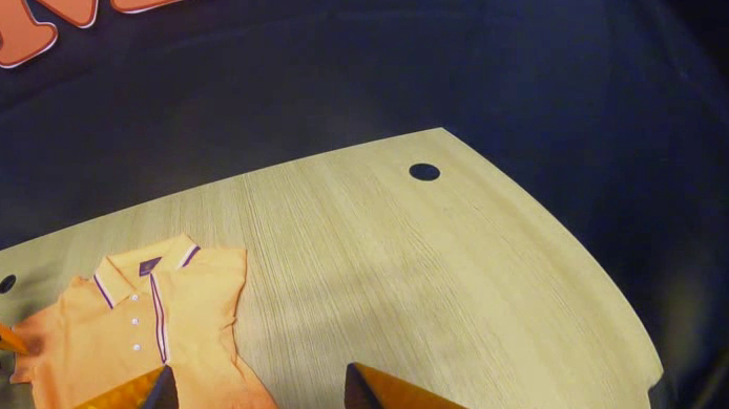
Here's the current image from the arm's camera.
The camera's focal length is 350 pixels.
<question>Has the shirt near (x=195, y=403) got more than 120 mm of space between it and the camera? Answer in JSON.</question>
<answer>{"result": true}</answer>
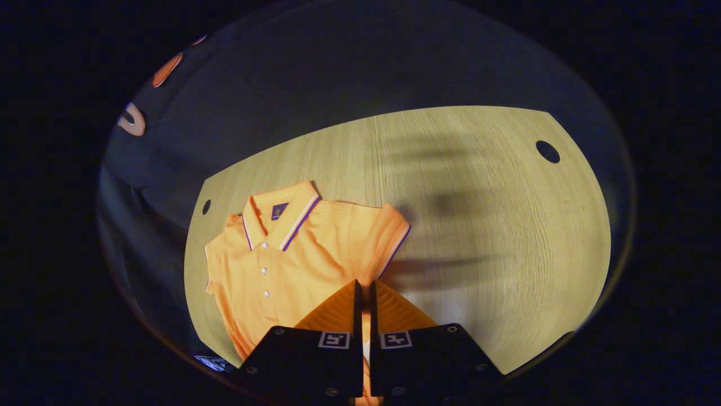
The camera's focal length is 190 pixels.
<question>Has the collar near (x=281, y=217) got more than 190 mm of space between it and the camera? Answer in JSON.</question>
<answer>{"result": true}</answer>
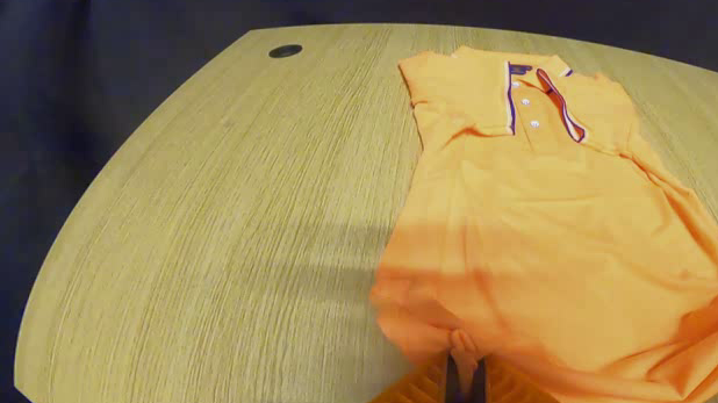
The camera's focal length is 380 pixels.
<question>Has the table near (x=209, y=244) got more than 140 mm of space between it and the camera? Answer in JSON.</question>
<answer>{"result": true}</answer>
